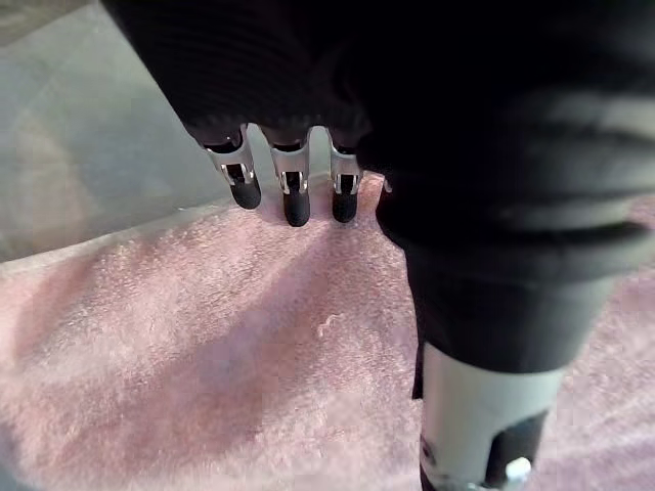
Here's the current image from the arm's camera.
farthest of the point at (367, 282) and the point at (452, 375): point at (367, 282)
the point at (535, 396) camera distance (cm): 6
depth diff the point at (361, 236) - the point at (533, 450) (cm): 9
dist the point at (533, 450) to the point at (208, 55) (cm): 11
